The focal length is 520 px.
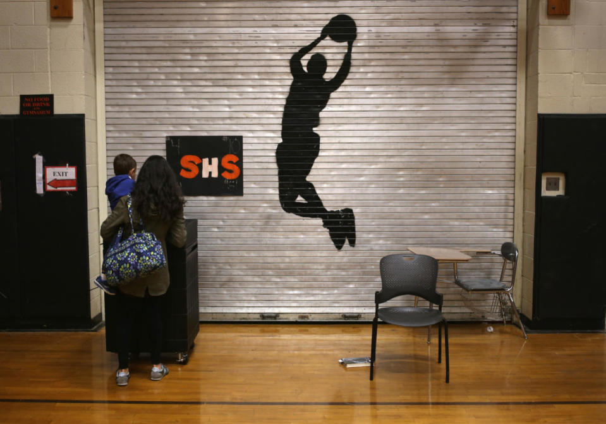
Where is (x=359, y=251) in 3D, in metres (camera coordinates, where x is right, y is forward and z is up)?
(0.62, 5.67, -0.43)

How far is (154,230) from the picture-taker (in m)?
4.03

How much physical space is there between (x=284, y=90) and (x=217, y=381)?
3044 mm

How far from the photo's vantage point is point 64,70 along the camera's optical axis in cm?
529

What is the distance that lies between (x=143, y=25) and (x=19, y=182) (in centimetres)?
206

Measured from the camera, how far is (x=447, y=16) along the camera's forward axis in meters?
5.49

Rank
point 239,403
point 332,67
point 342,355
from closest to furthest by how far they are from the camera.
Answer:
point 239,403
point 342,355
point 332,67

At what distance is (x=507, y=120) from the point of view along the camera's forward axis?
5.56m

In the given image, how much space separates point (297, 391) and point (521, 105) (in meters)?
3.77

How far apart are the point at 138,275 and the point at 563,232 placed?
4107 millimetres

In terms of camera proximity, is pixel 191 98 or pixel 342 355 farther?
pixel 191 98

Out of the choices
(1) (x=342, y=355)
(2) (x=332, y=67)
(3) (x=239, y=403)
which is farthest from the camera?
(2) (x=332, y=67)

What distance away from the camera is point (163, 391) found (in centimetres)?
396

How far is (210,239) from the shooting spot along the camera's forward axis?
5684 mm

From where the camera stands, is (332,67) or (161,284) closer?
(161,284)

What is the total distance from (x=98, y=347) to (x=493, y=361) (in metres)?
3.61

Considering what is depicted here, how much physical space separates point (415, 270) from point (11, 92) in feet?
14.3

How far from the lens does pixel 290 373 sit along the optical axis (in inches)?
170

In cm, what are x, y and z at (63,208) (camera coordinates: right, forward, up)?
(-244, 530, 4)

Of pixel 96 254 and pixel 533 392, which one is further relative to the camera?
pixel 96 254

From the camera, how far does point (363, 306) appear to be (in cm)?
569

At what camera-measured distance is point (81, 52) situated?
526cm

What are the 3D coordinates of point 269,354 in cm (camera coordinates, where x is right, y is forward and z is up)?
(-31, 477, -130)
